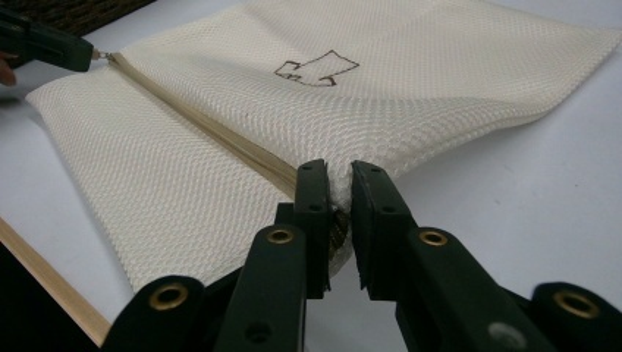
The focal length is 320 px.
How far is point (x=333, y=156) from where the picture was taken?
131 mm.
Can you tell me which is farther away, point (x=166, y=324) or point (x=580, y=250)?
Point (x=580, y=250).
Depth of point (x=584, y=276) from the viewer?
138 mm.
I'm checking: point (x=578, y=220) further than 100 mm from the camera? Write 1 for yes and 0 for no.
1
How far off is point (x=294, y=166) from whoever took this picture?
157 mm.
